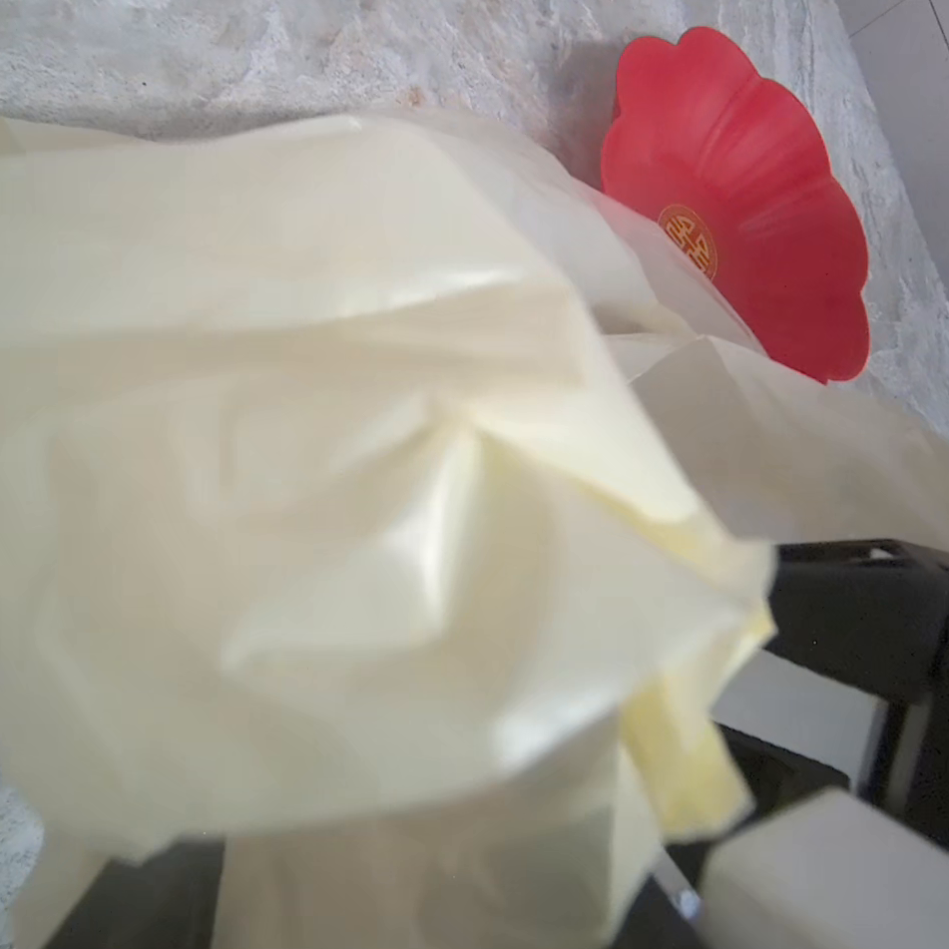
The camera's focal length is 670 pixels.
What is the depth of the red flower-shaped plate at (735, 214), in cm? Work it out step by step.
Physical size: about 24.9 cm
Opposite edges: (618, 63), (865, 308)
Size in the image = sqrt((865 - 618)^2 + (308 - 63)^2) = 348 px
Distance from the camera = focal length * physical size / size in the image = 670 * 24.9 / 348 = 47.9 cm
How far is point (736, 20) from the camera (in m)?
0.56
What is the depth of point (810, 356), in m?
0.46
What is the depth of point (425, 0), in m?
0.41
